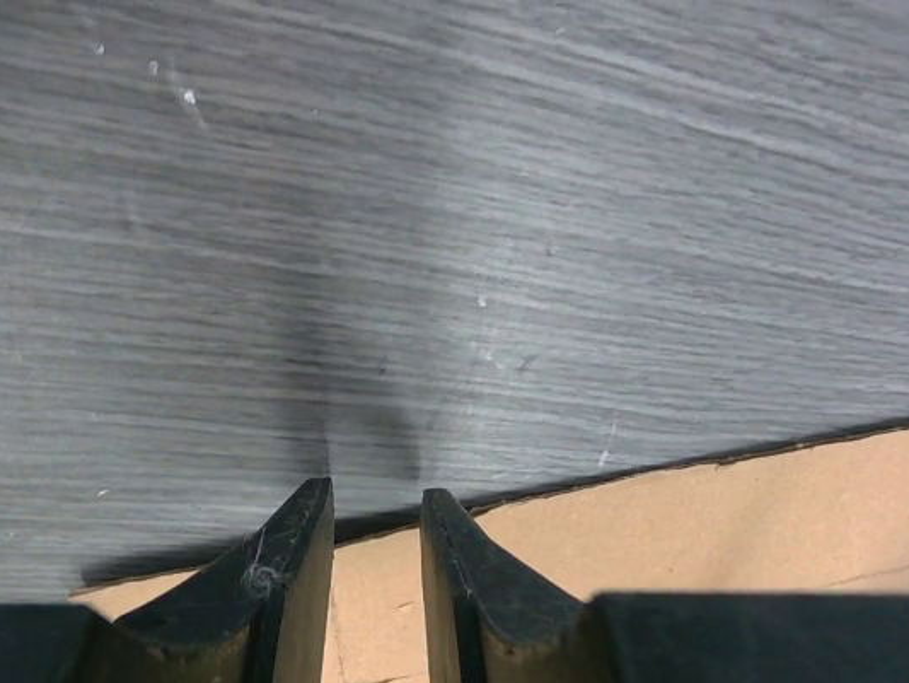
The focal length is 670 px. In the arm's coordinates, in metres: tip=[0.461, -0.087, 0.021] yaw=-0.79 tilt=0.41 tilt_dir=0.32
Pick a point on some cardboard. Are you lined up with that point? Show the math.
Cardboard: at (827, 516)
Going straight down, the gripper lands at: (365, 474)
Gap right in the picture ~ 0.136 m
Gap up in the picture ~ -0.030 m
Picture right, in the arm's axes = (cos(yaw), sin(yaw)) = (cos(-0.79), sin(-0.79)) = (0.704, -0.710)
Picture up, in the arm's axes = (-sin(yaw), cos(yaw)) = (0.710, 0.704)
Move = gap right * picture right + gap up * picture up = 0.136 * (0.704, -0.710) + (-0.030) * (0.710, 0.704) = (0.074, -0.118) m
New position = tip + move = (0.461, -0.087) + (0.074, -0.118) = (0.535, -0.205) m
Distance to move = sqrt(0.074**2 + (-0.118)**2) = 0.139 m
Lined up (within 0.02 m)? 0.139 >= 0.02, so no
